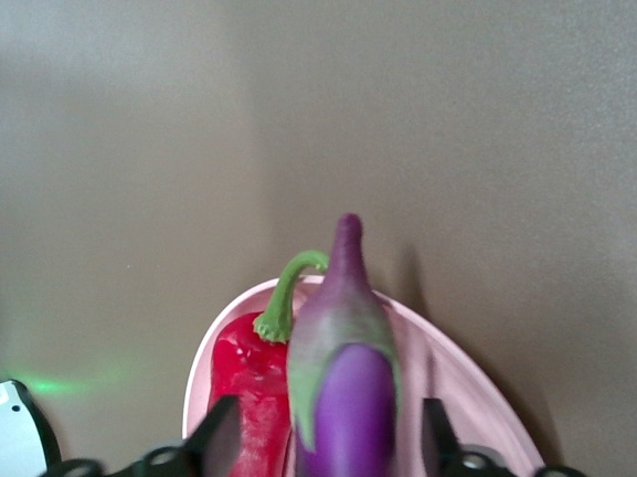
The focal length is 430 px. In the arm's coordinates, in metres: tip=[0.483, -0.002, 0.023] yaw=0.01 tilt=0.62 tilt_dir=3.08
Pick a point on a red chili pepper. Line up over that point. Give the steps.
Red chili pepper: at (248, 358)
Going straight down, the gripper lands at: (374, 406)
Gap right in the picture ≈ -0.037 m
Gap up in the picture ≈ 0.024 m
Picture right, in the arm's axes = (cos(yaw), sin(yaw)) = (cos(0.01), sin(0.01)) = (1.000, 0.010)
Picture up, in the arm's axes = (-sin(yaw), cos(yaw)) = (-0.010, 1.000)
Move = gap right × picture right + gap up × picture up = -0.037 × (1.000, 0.010) + 0.024 × (-0.010, 1.000) = (-0.037, 0.024) m
New position = tip + move = (0.483, -0.002) + (-0.037, 0.024) = (0.446, 0.022) m
Distance to move = √((-0.037)² + 0.024²) = 0.044 m
Lined up before the move (within 0.02 m)? 0.044 ≥ 0.02, so no
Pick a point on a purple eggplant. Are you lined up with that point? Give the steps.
Purple eggplant: at (344, 387)
Going straight down, the gripper lands at: (374, 406)
Gap right in the picture ≈ 0.029 m, ignoring height (the point only appears left of the landing spot because of the viewpoint)
Gap up in the picture ≈ 0.030 m
Picture right, in the arm's axes = (cos(yaw), sin(yaw)) = (cos(0.01), sin(0.01)) = (1.000, 0.010)
Picture up, in the arm's axes = (-sin(yaw), cos(yaw)) = (-0.010, 1.000)
Move = gap right × picture right + gap up × picture up = 0.029 × (1.000, 0.010) + 0.030 × (-0.010, 1.000) = (0.029, 0.030) m
New position = tip + move = (0.483, -0.002) + (0.029, 0.030) = (0.512, 0.028) m
Distance to move = √(0.029² + 0.030²) = 0.042 m
Lined up (within 0.02 m)? 0.042 ≥ 0.02, so no
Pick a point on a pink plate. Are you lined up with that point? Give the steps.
Pink plate: at (437, 370)
Going straight down, the gripper lands at: (374, 406)
Gap right in the picture ≈ 0.035 m
Gap up in the picture ≈ 0.024 m
Picture right, in the arm's axes = (cos(yaw), sin(yaw)) = (cos(0.01), sin(0.01)) = (1.000, 0.010)
Picture up, in the arm's axes = (-sin(yaw), cos(yaw)) = (-0.010, 1.000)
Move = gap right × picture right + gap up × picture up = 0.035 × (1.000, 0.010) + 0.024 × (-0.010, 1.000) = (0.035, 0.024) m
New position = tip + move = (0.483, -0.002) + (0.035, 0.024) = (0.518, 0.022) m
Distance to move = √(0.035² + 0.024²) = 0.042 m
Lined up (within 0.02 m)? 0.042 ≥ 0.02, so no
